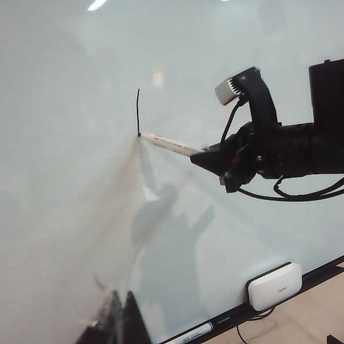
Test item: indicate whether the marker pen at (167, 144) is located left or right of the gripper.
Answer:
Right.
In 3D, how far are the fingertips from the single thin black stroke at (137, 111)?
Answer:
Close to 42.1 cm.
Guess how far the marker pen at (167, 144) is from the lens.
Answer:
Approximately 49.6 cm.
